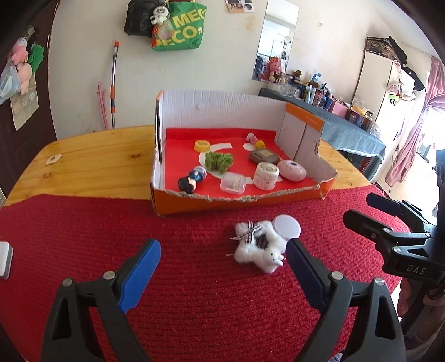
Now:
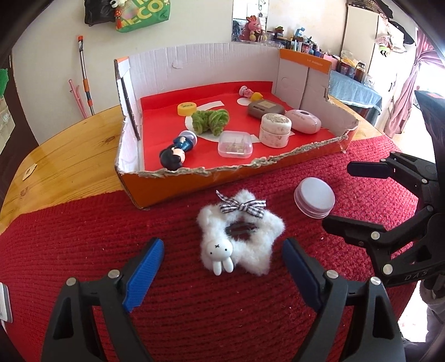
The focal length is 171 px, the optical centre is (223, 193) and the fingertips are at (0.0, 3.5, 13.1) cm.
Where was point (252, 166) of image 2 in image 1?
[239, 201]
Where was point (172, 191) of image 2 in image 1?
[183, 208]
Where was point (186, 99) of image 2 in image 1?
[202, 137]
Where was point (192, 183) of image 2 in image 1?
[199, 205]
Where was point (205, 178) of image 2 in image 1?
[208, 204]
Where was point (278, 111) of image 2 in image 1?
[273, 160]
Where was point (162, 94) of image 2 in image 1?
[184, 129]
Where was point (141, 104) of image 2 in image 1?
[166, 133]
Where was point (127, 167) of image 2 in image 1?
[156, 185]
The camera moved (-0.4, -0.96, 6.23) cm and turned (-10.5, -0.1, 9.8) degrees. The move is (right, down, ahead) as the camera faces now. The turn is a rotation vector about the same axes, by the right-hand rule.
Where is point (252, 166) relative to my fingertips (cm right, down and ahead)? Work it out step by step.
Same point in image 1: (239, 201)
Lens distortion: small
Corrected for the turn = (239, 201) rotated by (10.5, 0.1, -9.8) degrees = (238, 167)
Disparity in x = 238 − 252 = -14 px
Pixels from centre = 238 − 223 = 15 px
Depth = (focal length × move right − pixels from centre × move ahead) / disparity = (171 × (-0.4) − 15 × 6.23) / (-14) = (-68.4 − 93.45) / (-14) = -161.85 / (-14) = 11.6 cm
Right of the camera = (x − centre x) × depth / focal length = (252 − 223) × 11.6 / 171 = 2.0 cm
Down from the camera = (y − centre y) × depth / focal length = (166 − 193) × 11.6 / 171 = -1.8 cm
Offset = (right, down, depth) − fingertips = (2.0, -1.8, 11.6) − (0.0, 3.5, 13.1) = (2.0, -5.3, -1.5) cm
Would the fingertips close on that exact spot? no
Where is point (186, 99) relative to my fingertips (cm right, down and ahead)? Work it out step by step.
Same point in image 1: (202, 137)
Lens distortion: too large to triangulate
Estimated depth ≈ 25.7 cm
Right of the camera ≈ -6.3 cm
Down from the camera ≈ -16.1 cm
Offset = (right, down, depth) − fingertips = (-6.3, -16.1, 25.7) − (0.0, 3.5, 13.1) = (-6.3, -19.6, 12.6) cm
Would the fingertips close on that exact spot? no
